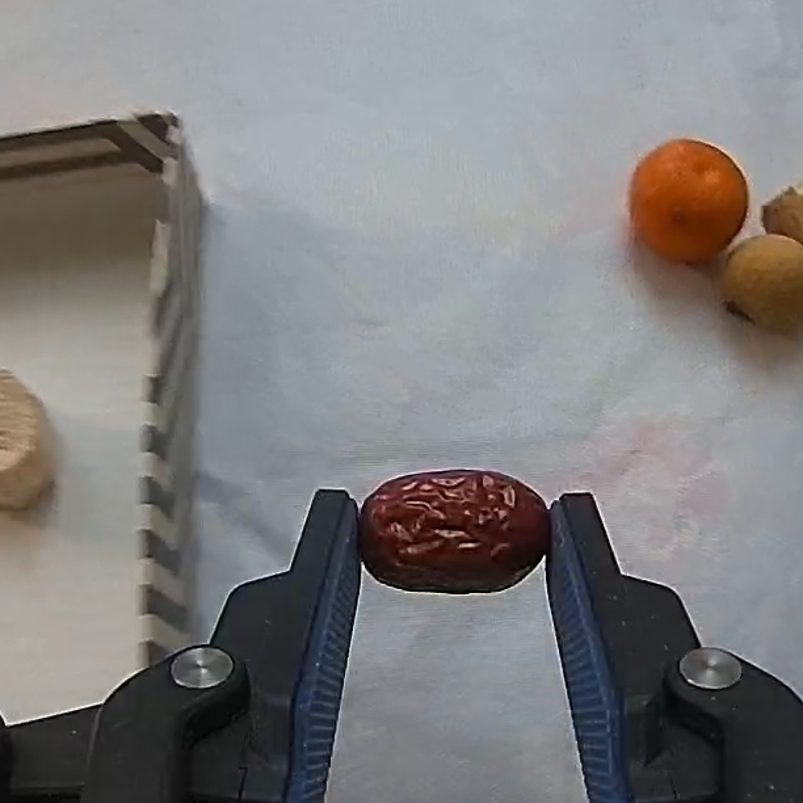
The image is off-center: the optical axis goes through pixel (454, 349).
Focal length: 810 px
The camera defines the axes x right, y down, z forward. What's the position of the tangerine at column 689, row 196 relative to it in millimetres? (60, -33, 194)
Locate the red date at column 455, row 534 in 3D relative to the camera. Output x, y, z in millimetres, where the axes are x right, y down, z forward. (1, 30, 114)
